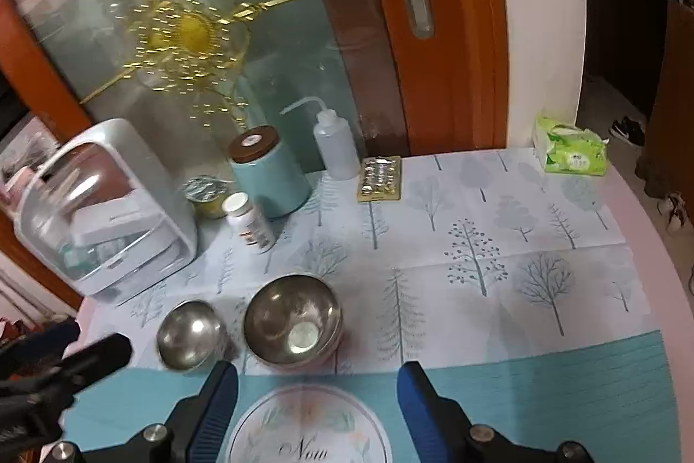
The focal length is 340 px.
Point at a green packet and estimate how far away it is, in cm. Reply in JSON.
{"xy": [566, 149], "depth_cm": 41.4}
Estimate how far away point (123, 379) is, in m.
0.477
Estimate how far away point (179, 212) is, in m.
0.524
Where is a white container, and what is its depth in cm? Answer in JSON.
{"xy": [244, 218], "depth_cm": 47.2}
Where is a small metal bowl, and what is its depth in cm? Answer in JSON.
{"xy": [293, 321], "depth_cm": 40.9}
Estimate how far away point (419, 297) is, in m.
0.410
